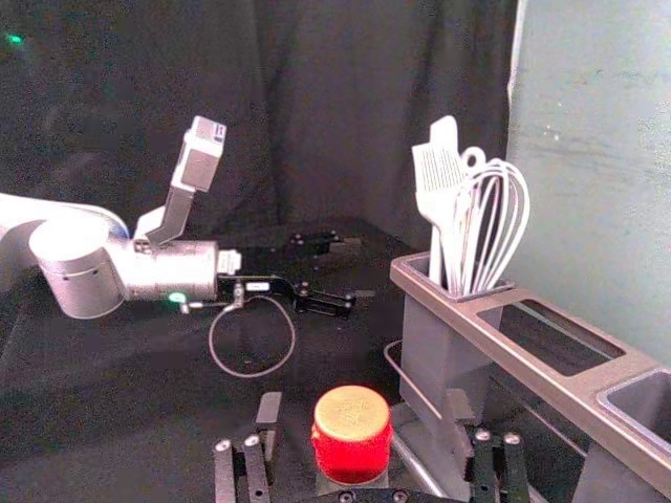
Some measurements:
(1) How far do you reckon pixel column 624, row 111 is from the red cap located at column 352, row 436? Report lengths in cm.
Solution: approximately 75.6 cm
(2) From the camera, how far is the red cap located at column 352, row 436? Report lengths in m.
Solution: approximately 0.146 m
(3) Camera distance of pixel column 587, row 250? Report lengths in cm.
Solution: approximately 76.8 cm
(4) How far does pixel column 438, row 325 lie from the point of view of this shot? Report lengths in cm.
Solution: approximately 27.8 cm
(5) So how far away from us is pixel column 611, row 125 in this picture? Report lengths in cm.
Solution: approximately 68.5 cm
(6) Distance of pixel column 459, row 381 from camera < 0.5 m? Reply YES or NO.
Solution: YES
